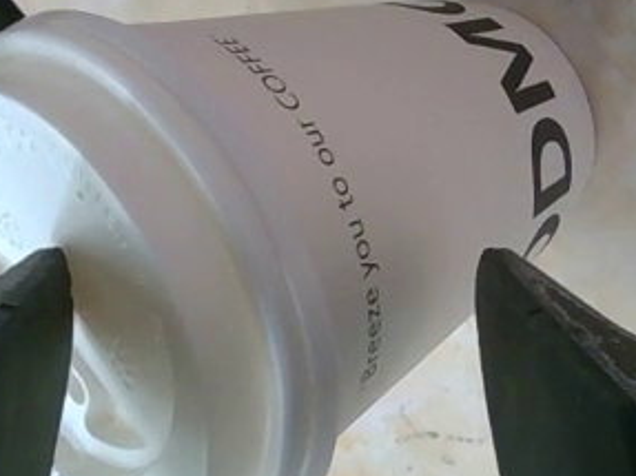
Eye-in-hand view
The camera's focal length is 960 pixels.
the spot at pixel (397,69) distance from viewpoint - 16.2 cm
depth at the spot at pixel (610,109) - 20.5 cm
the spot at pixel (459,262) depth value - 16.1 cm
the spot at pixel (313,58) depth - 15.1 cm
Euclidean distance the spot at pixel (397,69) to the spot at pixel (313,58) - 1.8 cm
depth of the spot at pixel (546,284) - 12.8 cm
